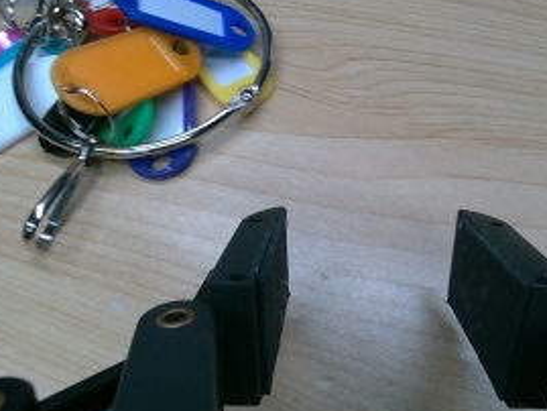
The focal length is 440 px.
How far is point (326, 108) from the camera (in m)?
0.151
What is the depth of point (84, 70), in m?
0.127
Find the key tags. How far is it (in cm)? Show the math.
Pixel: (123, 72)
Edge pixels: (56, 93), (195, 47)
Span in the image = √((195 - 56)² + (93 - 47)²) = 146 px
Physical span ≈ 4.7 cm
Depth = focal length · physical span / span in the image = 440 · 4.7 / 146 = 14.2 cm
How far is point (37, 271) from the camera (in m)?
0.121
